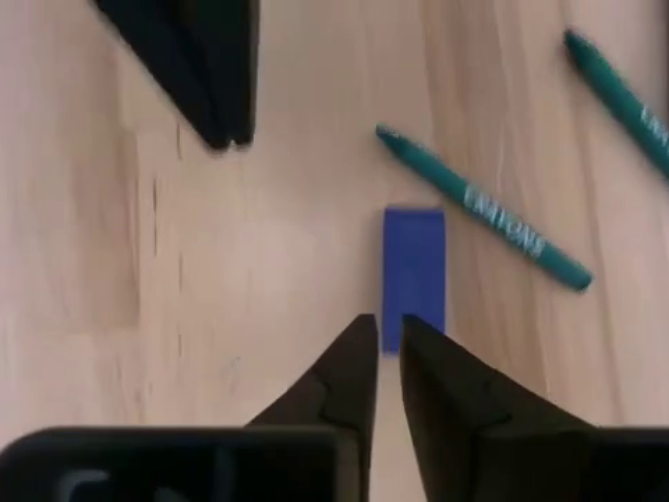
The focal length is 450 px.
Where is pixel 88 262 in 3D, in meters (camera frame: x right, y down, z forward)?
(-0.090, 0.004, 0.167)

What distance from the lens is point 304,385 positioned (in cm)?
6.9

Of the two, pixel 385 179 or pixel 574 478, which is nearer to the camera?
pixel 574 478

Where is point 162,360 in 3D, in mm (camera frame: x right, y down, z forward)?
(-61, 39, 162)

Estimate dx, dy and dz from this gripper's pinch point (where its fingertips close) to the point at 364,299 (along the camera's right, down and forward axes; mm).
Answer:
(-4, -3, 48)

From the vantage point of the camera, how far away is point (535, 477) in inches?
1.87

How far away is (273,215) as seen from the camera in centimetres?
16.2

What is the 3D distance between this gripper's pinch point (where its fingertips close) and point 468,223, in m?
0.063

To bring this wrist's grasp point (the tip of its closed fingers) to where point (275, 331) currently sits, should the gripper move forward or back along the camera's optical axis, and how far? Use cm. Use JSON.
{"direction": "forward", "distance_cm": 5.0}

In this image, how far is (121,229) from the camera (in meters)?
0.167

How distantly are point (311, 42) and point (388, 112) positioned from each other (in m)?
0.039

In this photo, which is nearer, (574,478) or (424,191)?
(574,478)

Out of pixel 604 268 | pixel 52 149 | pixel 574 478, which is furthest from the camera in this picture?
pixel 52 149

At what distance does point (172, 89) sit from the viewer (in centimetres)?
9.3

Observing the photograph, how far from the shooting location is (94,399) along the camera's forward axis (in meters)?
0.163

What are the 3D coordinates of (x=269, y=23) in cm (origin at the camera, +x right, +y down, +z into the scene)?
(-2.4, -8.4, 16.7)

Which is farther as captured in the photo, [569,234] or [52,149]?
[52,149]

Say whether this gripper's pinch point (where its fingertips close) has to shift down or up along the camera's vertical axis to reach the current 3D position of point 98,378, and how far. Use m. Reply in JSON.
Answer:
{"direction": "down", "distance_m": 0.026}

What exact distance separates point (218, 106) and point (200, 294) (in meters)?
0.084

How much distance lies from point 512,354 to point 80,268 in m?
0.157

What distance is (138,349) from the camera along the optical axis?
0.534 ft

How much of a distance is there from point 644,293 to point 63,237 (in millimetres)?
207

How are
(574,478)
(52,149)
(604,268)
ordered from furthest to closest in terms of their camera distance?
(52,149)
(604,268)
(574,478)

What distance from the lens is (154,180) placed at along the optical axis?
0.549 feet

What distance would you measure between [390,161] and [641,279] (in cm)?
9.4

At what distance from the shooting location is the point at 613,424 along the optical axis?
0.474 feet

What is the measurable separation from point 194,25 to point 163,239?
0.095m
